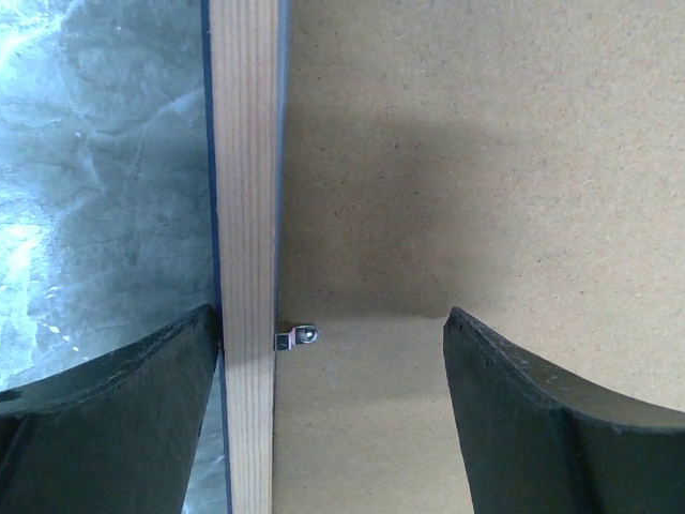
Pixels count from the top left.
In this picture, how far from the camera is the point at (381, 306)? The depth is 16.3cm.
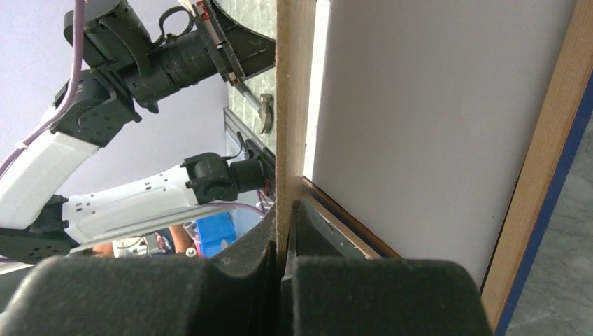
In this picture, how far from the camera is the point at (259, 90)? The depth is 57.1cm.
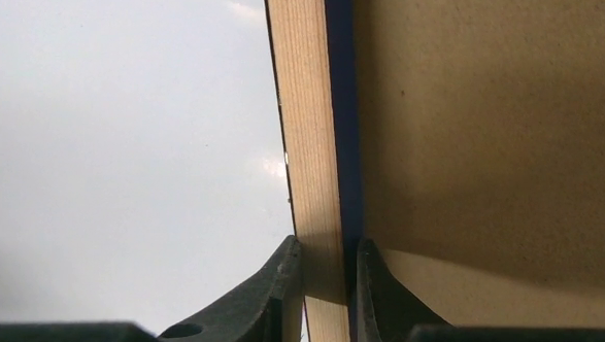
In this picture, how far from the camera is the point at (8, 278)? The depth is 28.1cm.
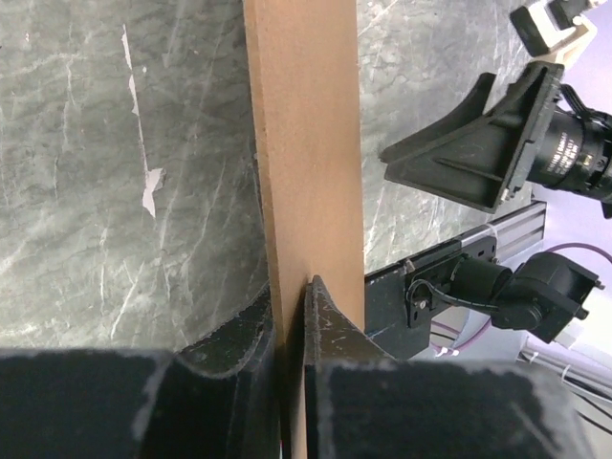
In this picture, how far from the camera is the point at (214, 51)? The depth is 27.6cm.
